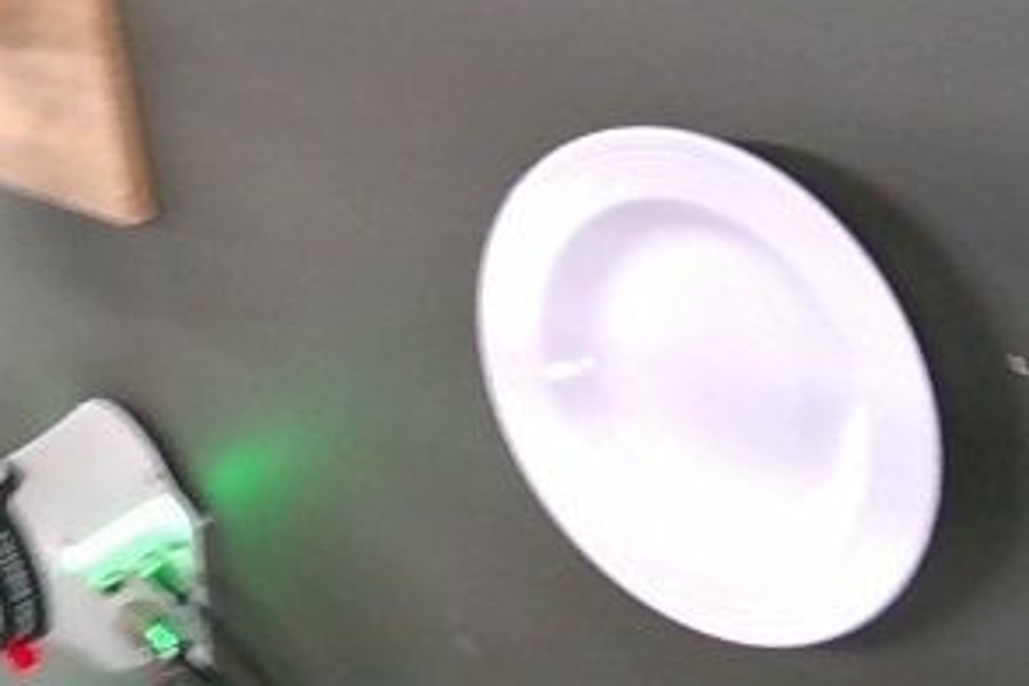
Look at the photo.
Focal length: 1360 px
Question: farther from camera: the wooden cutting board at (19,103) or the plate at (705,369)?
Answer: wooden cutting board

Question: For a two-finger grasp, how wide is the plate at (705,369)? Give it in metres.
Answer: 0.217

